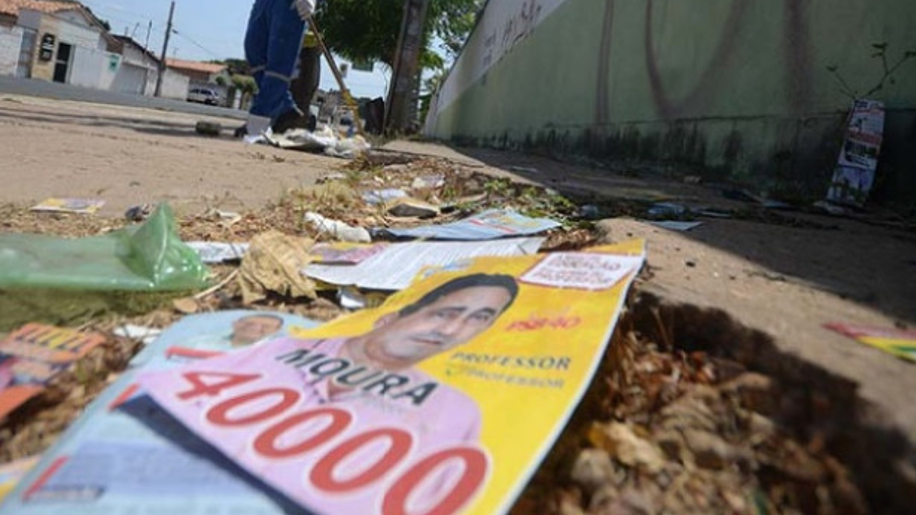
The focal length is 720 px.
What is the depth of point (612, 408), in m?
1.084
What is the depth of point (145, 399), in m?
1.109
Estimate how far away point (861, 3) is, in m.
2.267
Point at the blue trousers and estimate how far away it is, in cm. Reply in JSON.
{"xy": [273, 49], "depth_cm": 437.7}
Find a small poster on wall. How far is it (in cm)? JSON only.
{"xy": [858, 154], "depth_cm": 216.2}
